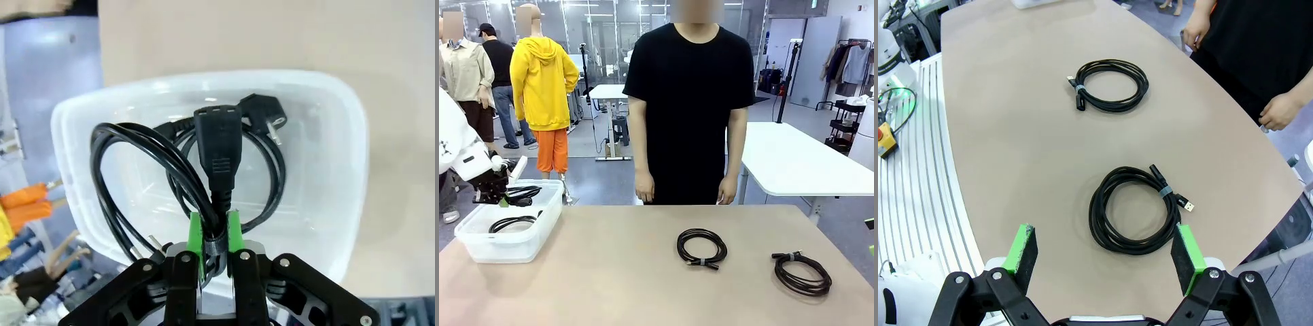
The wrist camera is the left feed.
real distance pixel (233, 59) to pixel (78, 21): 179.0 cm
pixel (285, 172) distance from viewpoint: 27.7 cm
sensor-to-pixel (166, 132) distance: 26.9 cm
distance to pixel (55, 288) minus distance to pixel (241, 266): 175.5 cm
